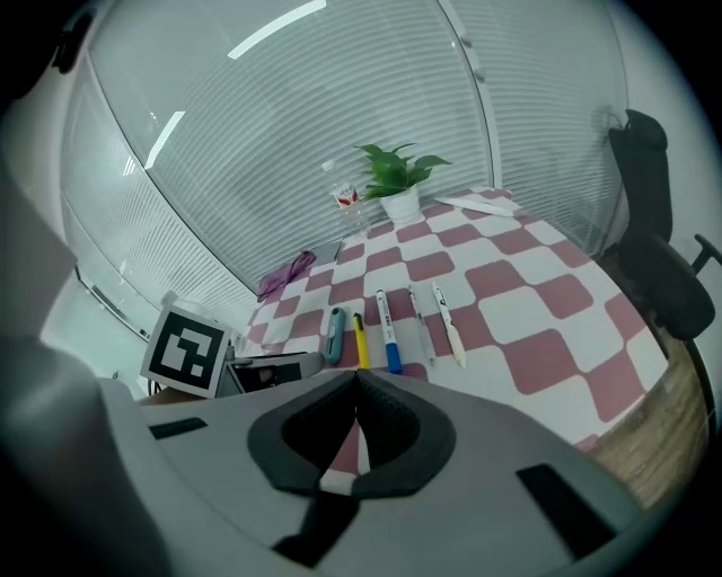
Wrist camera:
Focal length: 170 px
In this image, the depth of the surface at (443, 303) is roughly 23.2 cm.
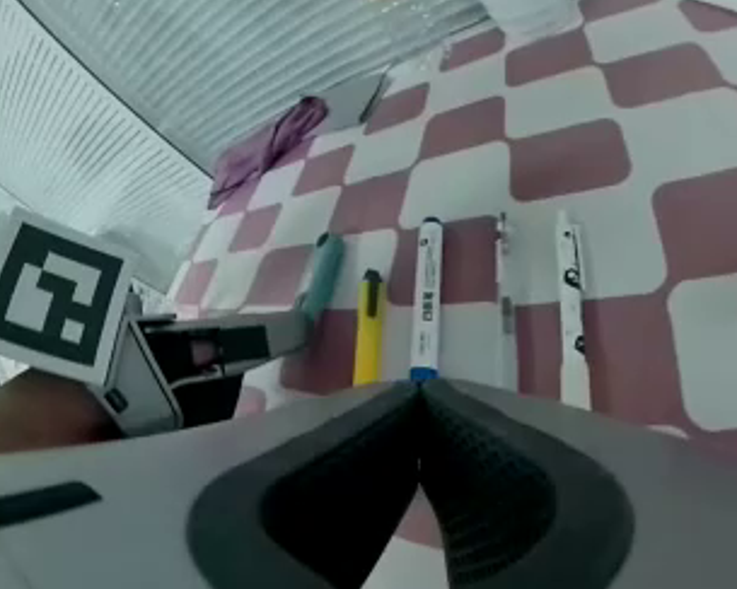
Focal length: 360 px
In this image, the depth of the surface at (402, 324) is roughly 24.8 cm.
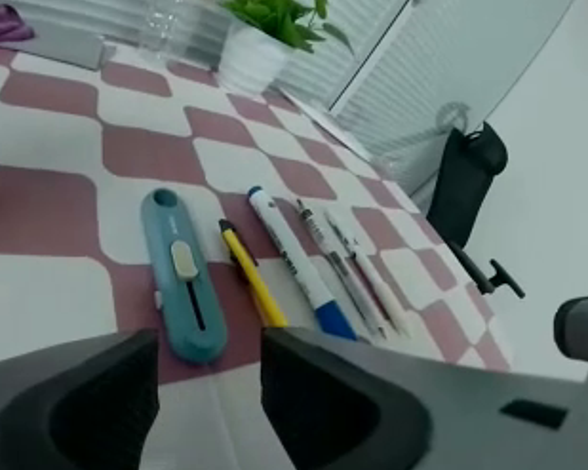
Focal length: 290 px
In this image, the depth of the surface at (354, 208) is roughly 36.1 cm.
